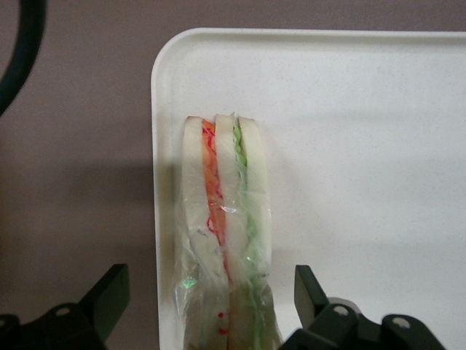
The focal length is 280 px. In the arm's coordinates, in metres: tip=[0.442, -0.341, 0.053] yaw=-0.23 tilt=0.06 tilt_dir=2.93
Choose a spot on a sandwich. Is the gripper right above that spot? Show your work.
Sandwich: at (225, 232)
Spot straight below the gripper: (213, 269)
Offset right in the picture: about 0.009 m
Offset up in the picture: about 0.028 m
Picture right, in the arm's axes = (cos(yaw), sin(yaw)) = (cos(-0.23), sin(-0.23)) = (0.974, -0.228)
Picture up, in the arm's axes = (-sin(yaw), cos(yaw)) = (0.228, 0.974)
Move = offset right * picture right + offset up * picture up = 0.009 * (0.974, -0.228) + 0.028 * (0.228, 0.974) = (0.015, 0.025) m
New position = tip + move = (0.442, -0.341) + (0.015, 0.025) = (0.457, -0.316) m
Length of the move = sqrt(0.015^2 + 0.025^2) = 0.029 m
Lined up (within 0.02 m)? 0.029 >= 0.02, so no
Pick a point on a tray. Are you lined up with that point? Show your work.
Tray: at (349, 132)
Spot straight below the gripper: (213, 269)
Offset right in the picture: about 0.090 m
Offset up in the picture: about 0.077 m
Picture right, in the arm's axes = (cos(yaw), sin(yaw)) = (cos(-0.23), sin(-0.23)) = (0.974, -0.228)
Picture up, in the arm's axes = (-sin(yaw), cos(yaw)) = (0.228, 0.974)
Move = offset right * picture right + offset up * picture up = 0.090 * (0.974, -0.228) + 0.077 * (0.228, 0.974) = (0.105, 0.054) m
New position = tip + move = (0.442, -0.341) + (0.105, 0.054) = (0.547, -0.287) m
Length of the move = sqrt(0.105^2 + 0.054^2) = 0.118 m
Lined up (within 0.02 m)? 0.118 >= 0.02, so no
